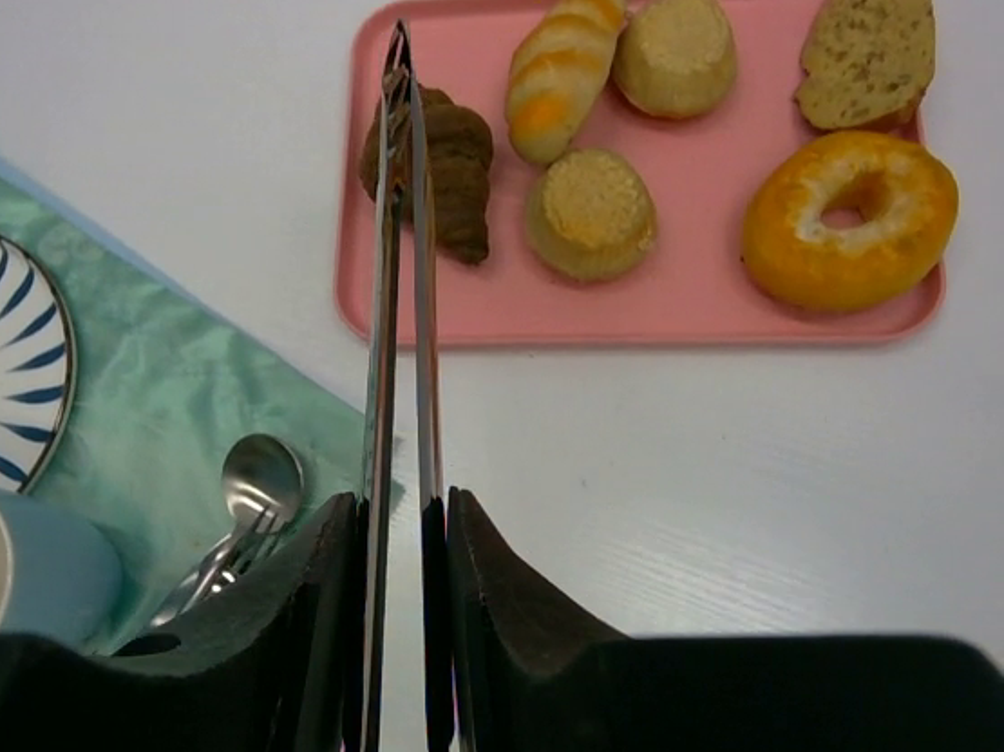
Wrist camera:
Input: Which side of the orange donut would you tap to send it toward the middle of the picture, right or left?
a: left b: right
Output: b
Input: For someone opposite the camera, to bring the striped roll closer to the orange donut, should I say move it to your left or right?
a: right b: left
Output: b
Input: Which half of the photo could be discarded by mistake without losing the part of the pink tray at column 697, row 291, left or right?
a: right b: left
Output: b
